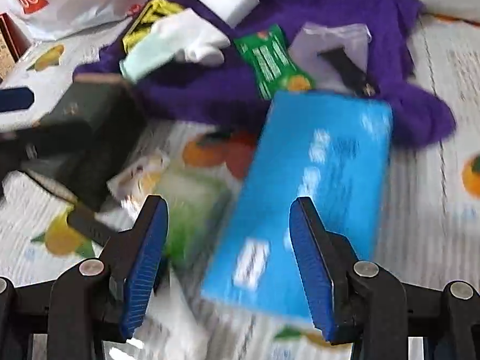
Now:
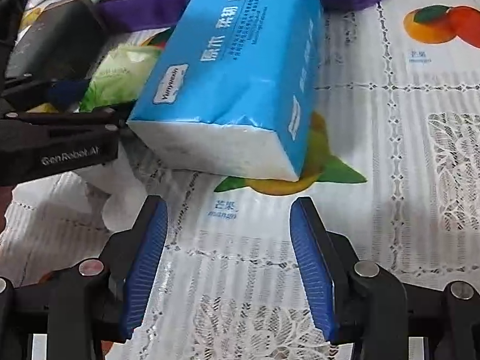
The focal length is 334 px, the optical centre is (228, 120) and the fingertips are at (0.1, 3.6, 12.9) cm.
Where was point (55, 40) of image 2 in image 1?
[92, 135]
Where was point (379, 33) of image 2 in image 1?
[438, 181]
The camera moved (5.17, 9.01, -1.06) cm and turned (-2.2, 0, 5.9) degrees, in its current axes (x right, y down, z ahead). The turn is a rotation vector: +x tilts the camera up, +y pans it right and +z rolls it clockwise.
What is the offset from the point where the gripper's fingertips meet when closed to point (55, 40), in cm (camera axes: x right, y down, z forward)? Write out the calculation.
Match in image 1: (92, 135)
Lens distortion: too large to triangulate
Depth ≈ 28.4 cm
Right of the camera ≈ -16.7 cm
Down from the camera ≈ -7.7 cm
From the fingertips = (right, down, depth) − fingertips = (-16.7, -7.7, 28.4) − (0.1, 3.6, 12.9) = (-16.8, -11.3, 15.5) cm
Between the fingers? no
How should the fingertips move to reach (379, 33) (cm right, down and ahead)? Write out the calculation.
Match in image 1: (438, 181)
Lens distortion: too large to triangulate
Depth ≈ 23.3 cm
Right of the camera ≈ 11.6 cm
Down from the camera ≈ -6.7 cm
From the fingertips = (right, down, depth) − fingertips = (11.6, -6.7, 23.3) − (0.1, 3.6, 12.9) = (11.5, -10.3, 10.4) cm
Between the fingers? no
